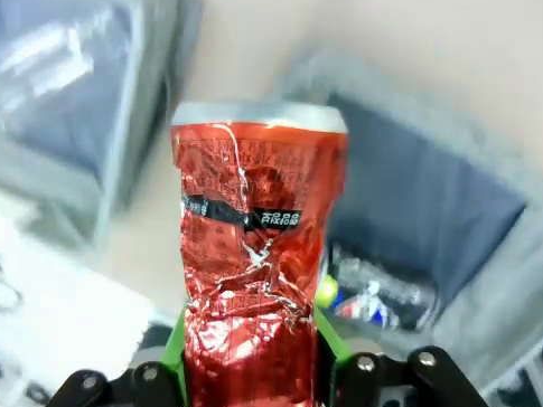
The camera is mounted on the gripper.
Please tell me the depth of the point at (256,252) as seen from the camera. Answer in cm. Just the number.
10.2
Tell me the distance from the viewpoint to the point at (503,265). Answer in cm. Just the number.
32.8
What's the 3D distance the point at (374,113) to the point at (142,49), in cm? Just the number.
17.7
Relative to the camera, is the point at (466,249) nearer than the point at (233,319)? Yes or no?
no
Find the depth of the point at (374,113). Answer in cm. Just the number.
29.8
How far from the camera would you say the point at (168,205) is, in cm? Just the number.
34.9
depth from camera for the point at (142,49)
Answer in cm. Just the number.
19.9
